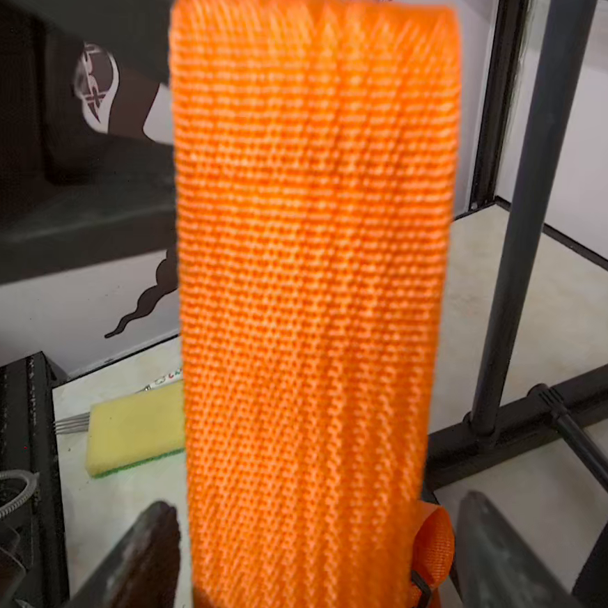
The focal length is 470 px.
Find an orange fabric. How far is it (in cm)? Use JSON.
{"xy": [313, 84], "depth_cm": 5.9}
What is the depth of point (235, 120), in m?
0.060
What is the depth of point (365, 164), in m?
0.062
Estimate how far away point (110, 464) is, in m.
0.459
